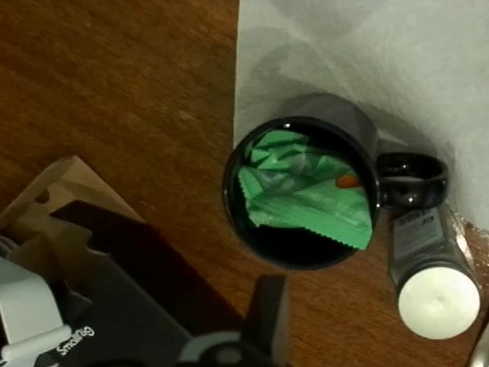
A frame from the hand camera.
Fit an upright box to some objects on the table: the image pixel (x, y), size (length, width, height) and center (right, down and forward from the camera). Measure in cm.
black mug: [397, 182]; [11.0, 8.3, 9.3]; [5.0, -1.1, 34.8] cm

